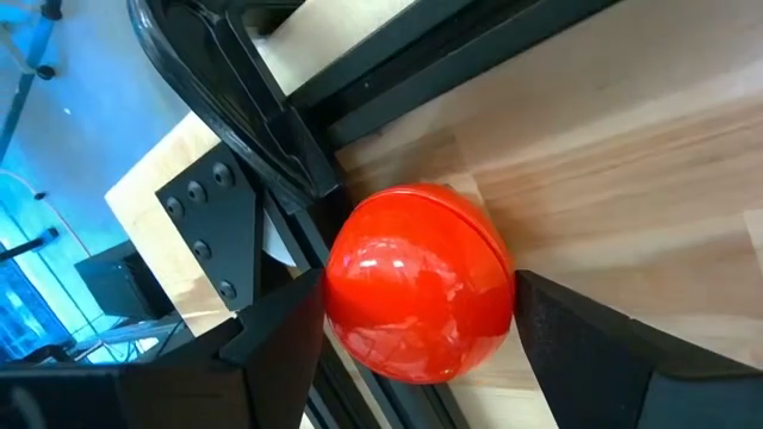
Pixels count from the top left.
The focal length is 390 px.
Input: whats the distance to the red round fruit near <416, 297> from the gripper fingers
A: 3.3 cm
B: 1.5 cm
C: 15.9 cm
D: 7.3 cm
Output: B
